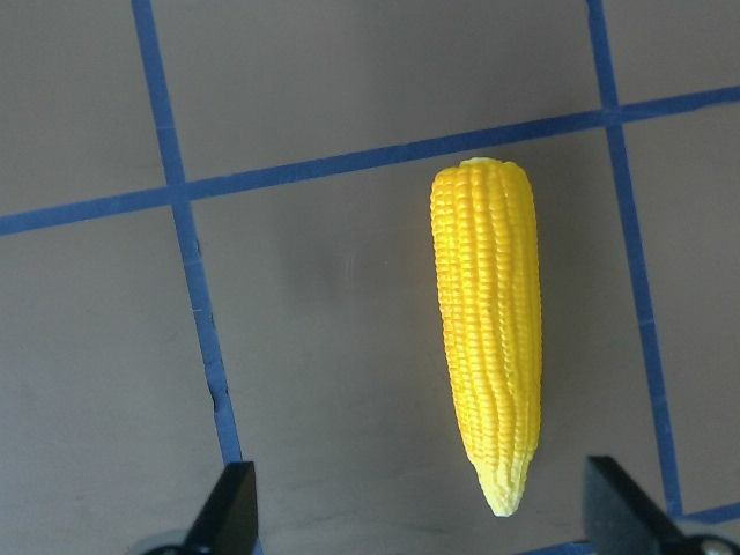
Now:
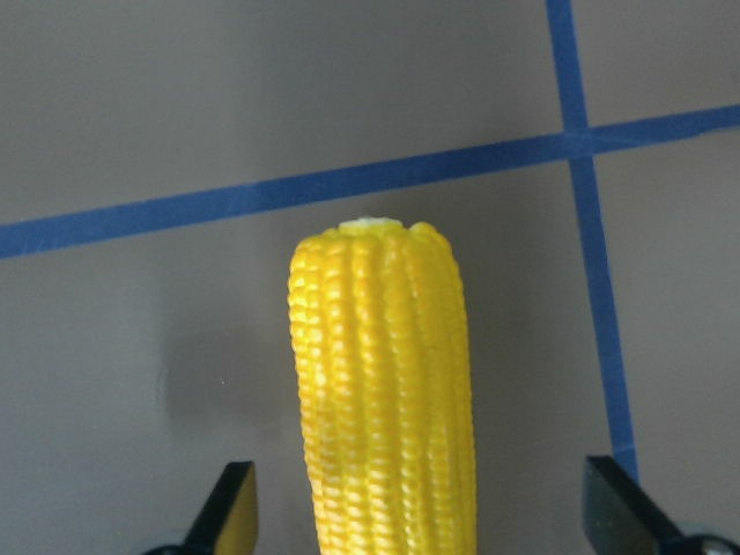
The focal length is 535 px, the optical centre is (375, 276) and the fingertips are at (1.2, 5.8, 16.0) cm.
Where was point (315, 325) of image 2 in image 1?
[449, 214]
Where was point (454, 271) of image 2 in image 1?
[529, 187]
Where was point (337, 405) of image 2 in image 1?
[461, 258]
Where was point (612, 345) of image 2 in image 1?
[637, 250]
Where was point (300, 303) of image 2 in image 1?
[439, 204]
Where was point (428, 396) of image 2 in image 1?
[513, 252]
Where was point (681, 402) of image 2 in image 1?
[688, 293]
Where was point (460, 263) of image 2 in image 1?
[532, 185]
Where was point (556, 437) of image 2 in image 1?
[598, 311]
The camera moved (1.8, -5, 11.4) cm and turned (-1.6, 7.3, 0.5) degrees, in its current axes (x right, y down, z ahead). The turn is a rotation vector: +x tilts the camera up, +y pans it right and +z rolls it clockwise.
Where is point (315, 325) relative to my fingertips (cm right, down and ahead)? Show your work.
Match in image 1: (449, 214)
Lens distortion: small
Without the rotation = (449, 214) rotated by (1.6, -7.3, -0.5) degrees = (380, 199)
Parallax in y = 199 - 325 = -126 px
Pixels from centre = 199 - 276 = -77 px
Depth = (focal length · move down - pixels from centre · move ahead) / parallax = (535 · (-5) - (-77) · 11.4) / (-126) = (-2675 - (-877.8)) / (-126) = -1797.2 / (-126) = 14.3 cm
Right of the camera = (x - centre x) · depth / focal length = (315 - 375) · 14.3 / 535 = -1.6 cm
Down from the camera = (y - centre y) · depth / focal length = (325 - 276) · 14.3 / 535 = 1.3 cm
Offset = (right, down, depth) - fingertips = (-1.6, 1.3, 14.3) - (1.2, 5.8, 16.0) = (-2.8, -4.5, -1.7) cm
Between the fingers? no
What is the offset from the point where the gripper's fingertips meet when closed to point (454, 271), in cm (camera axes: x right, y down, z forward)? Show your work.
Match in image 1: (529, 187)
Lens distortion: small
Without the rotation = (529, 187) rotated by (1.6, -7.3, -0.5) degrees = (457, 173)
Parallax in y = 173 - 271 = -98 px
Pixels from centre = 173 - 276 = -103 px
Depth = (focal length · move down - pixels from centre · move ahead) / parallax = (535 · (-5) - (-103) · 11.4) / (-98) = (-2675 - (-1174.2)) / (-98) = -1500.8 / (-98) = 15.3 cm
Right of the camera = (x - centre x) · depth / focal length = (454 - 375) · 15.3 / 535 = 2.3 cm
Down from the camera = (y - centre y) · depth / focal length = (271 - 276) · 15.3 / 535 = -0.1 cm
Offset = (right, down, depth) - fingertips = (2.3, -0.1, 15.3) - (1.2, 5.8, 16.0) = (1.1, -5.9, -0.7) cm
Between the fingers? no
